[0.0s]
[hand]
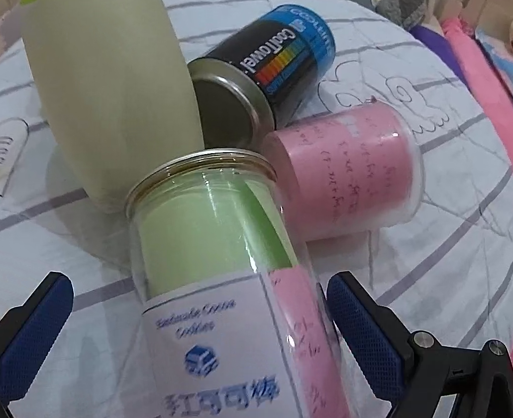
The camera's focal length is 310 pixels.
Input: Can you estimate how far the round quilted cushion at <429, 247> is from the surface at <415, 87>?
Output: About 17.4 centimetres, straight-line.
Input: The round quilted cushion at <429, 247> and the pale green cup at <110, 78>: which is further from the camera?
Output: I think the round quilted cushion.
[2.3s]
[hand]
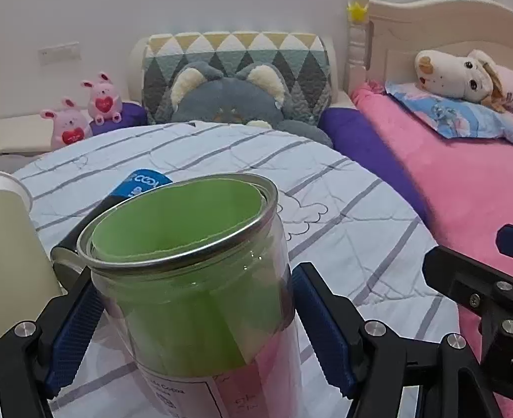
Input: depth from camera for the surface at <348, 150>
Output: I'd say 73.7 centimetres.
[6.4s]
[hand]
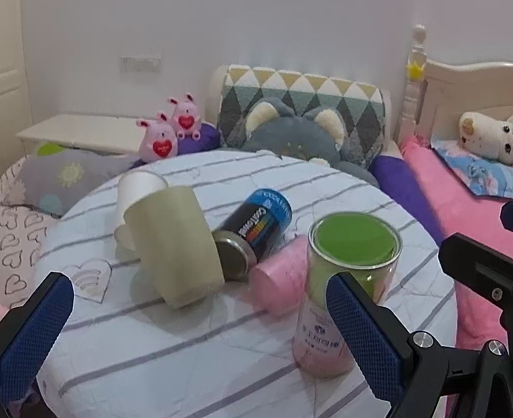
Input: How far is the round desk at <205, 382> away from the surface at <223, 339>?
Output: That's roughly 4.7 centimetres.
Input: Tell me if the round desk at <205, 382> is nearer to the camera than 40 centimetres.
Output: Yes.
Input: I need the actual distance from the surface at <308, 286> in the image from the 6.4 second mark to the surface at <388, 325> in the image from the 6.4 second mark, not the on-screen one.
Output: approx 12.8 centimetres
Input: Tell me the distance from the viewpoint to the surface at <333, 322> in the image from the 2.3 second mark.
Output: 8.2 centimetres or so.
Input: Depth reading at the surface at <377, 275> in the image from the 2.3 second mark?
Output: Roughly 23.5 centimetres from the viewpoint.
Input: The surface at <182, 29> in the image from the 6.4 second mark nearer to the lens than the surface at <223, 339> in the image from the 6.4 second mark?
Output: No.
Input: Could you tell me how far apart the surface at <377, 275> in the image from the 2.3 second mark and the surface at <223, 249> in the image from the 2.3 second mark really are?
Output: Approximately 19.6 centimetres.
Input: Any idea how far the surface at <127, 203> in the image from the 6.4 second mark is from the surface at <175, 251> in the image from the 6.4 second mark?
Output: Close to 11.7 centimetres.
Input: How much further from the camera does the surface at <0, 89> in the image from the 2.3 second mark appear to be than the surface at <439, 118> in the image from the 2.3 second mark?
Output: I'd say 30.1 centimetres.
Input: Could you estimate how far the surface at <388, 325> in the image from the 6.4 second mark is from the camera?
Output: About 8.3 centimetres from the camera.
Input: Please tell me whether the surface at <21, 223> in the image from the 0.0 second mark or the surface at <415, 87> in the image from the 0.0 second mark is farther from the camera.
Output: The surface at <415, 87> in the image from the 0.0 second mark is further away.
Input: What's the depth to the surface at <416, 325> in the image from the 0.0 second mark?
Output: 14.6 centimetres, roughly.
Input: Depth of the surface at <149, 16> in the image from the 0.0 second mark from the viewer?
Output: Depth: 10.8 centimetres.
